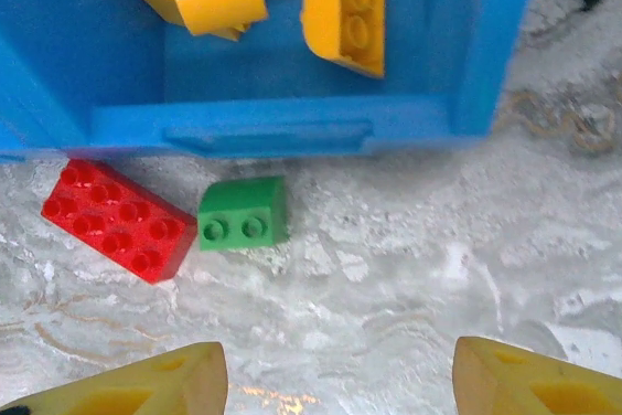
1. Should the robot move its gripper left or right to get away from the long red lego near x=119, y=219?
right
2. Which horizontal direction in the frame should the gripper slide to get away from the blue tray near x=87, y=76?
right
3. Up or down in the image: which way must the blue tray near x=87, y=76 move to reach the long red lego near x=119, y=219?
down
